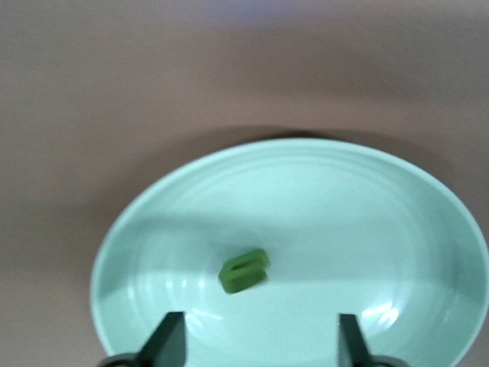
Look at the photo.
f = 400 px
Teleop check: in the wrist view, should I jog up or down to line up with the blue plate @ (x=365, y=238), and how far in inches? -> 1.2 in up
By how much should the gripper move forward to bring its tips level with the blue plate @ (x=365, y=238) in inches? -> 1.6 in
I'm aiming for the blue plate @ (x=365, y=238): left or right from here? -> right
